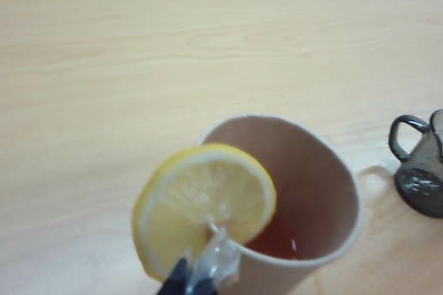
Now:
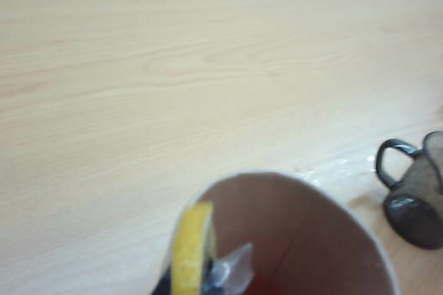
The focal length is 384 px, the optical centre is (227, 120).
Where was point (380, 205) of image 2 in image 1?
[392, 176]
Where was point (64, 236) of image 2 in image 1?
[113, 169]
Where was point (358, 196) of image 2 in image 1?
[372, 166]
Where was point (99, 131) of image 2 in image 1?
[146, 92]
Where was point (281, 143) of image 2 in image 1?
[305, 115]
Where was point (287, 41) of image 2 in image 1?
[324, 26]
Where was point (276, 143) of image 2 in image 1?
[300, 115]
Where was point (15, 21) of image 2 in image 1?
out of view
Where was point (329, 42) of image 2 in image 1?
[367, 29]
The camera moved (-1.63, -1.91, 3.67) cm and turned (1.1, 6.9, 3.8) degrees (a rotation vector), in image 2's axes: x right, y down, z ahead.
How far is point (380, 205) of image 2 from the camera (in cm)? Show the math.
Same point in image 1: (392, 176)
Lens distortion: small
Without the rotation = (392, 176) rotated by (-1.1, -6.9, -3.8) degrees = (343, 172)
Disparity in x = 343 - 380 = -37 px
Pixels from centre = 343 - 227 = 116 px
Depth = (focal length · move right - pixels from centre · move ahead) / disparity = (384 · (-1.63) - 116 · 3.67) / (-37) = (-625.92 - 425.72) / (-37) = -1051.64 / (-37) = 28.4 cm
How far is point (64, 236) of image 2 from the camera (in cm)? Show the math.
Same point in image 1: (113, 169)
Lens distortion: small
Without the rotation = (113, 169) rotated by (-1.1, -6.9, -3.8) degrees = (64, 188)
Disparity in y = 188 - 236 = -48 px
Pixels from centre = 188 - 120 = 68 px
Depth = (focal length · move down - pixels from centre · move ahead) / disparity = (384 · (-1.91) - 68 · 3.67) / (-48) = (-733.44 - 249.56) / (-48) = -983 / (-48) = 20.5 cm
